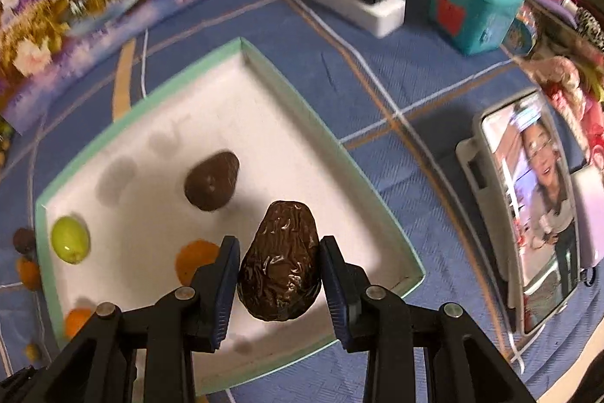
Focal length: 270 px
What depth would a depth sensor at the camera report for the wrinkled brown date at column 278, row 283?
95 mm

How wide does the hand have to open to take the dark wrinkled avocado at column 211, row 181?
40 mm

please estimate depth for the white tray
217 mm

Give me the range from the camera to the green fruit at column 69, row 234.
173 mm

